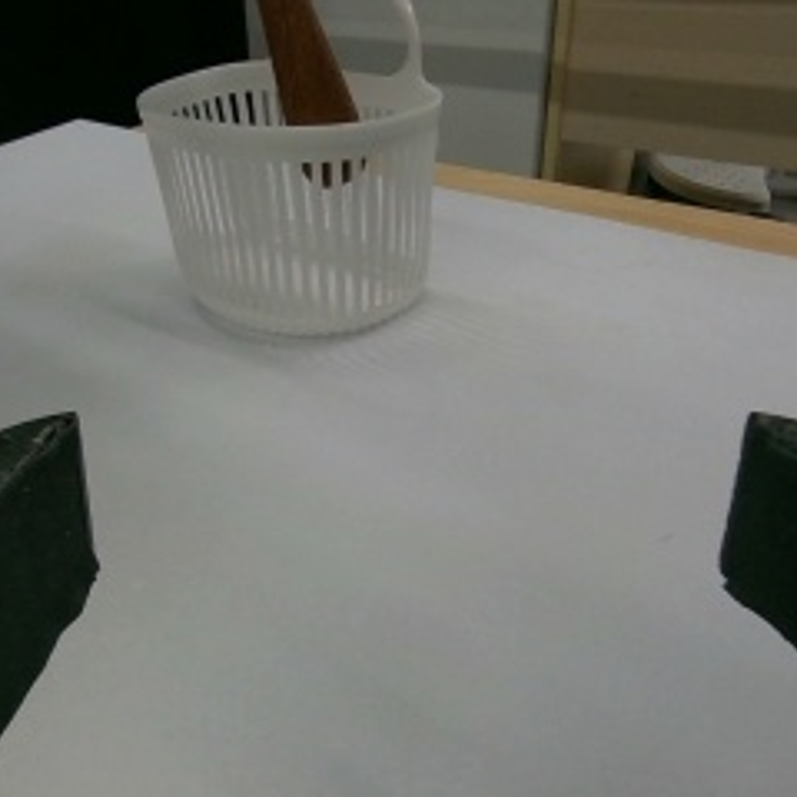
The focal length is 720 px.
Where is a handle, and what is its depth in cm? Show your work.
Position in the image: (303, 64)
Edge pixels: (275, 68), (333, 55)
Apparent size = sqrt((333 - 275)^2 + (68 - 55)^2) = 59 px
True size ≈ 2.6 cm
Distance = focal length * true size / apparent size = 720 * 2.6 / 59 = 31.7 cm
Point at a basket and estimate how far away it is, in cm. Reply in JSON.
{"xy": [293, 200], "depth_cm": 28.5}
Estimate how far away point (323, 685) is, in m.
0.186
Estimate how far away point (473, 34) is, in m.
1.435
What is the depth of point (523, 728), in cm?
17.4
